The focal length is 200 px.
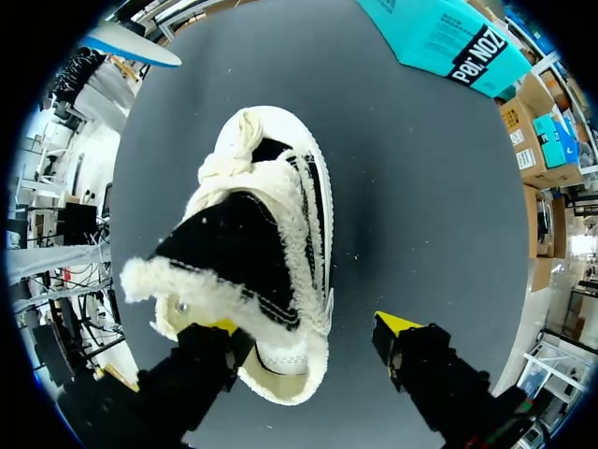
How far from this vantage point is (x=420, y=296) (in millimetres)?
176

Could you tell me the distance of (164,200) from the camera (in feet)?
0.586

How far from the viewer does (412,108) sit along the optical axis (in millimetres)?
177

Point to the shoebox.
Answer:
(448, 38)

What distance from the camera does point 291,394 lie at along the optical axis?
13.9 centimetres

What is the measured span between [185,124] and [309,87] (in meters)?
0.160

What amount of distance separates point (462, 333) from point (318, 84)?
1.168 ft

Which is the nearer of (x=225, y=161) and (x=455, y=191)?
(x=225, y=161)

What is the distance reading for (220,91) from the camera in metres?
0.179

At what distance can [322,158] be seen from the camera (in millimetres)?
171

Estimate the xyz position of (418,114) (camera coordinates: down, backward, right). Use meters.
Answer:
(-0.151, -0.177, 0.129)

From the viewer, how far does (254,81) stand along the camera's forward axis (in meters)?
0.178

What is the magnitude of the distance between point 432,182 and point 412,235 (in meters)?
0.064

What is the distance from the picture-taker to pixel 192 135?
17.9 centimetres

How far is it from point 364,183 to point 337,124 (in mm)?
69

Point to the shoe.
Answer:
[265,244]

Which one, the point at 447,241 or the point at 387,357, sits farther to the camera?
the point at 447,241

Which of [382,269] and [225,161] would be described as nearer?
[225,161]

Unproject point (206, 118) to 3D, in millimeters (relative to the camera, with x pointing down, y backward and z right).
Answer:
(-145, -178, -126)
